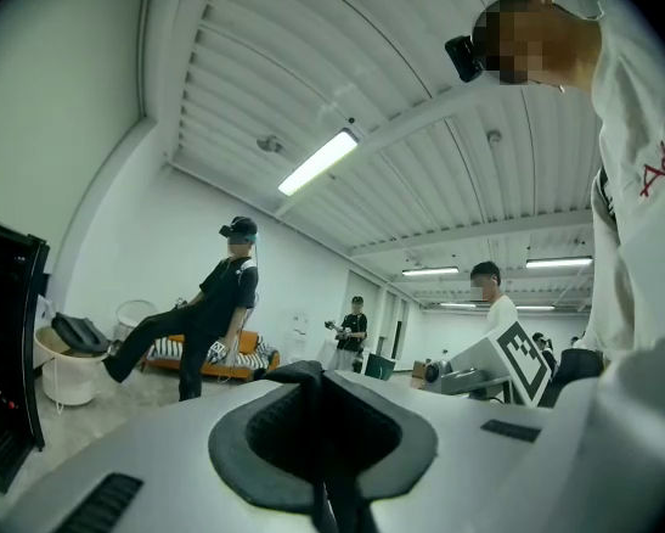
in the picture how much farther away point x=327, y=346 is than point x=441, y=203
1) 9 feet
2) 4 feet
2) 4 feet
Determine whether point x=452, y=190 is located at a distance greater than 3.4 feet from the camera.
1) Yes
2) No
1) Yes
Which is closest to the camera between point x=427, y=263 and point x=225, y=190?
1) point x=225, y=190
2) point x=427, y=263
1) point x=225, y=190
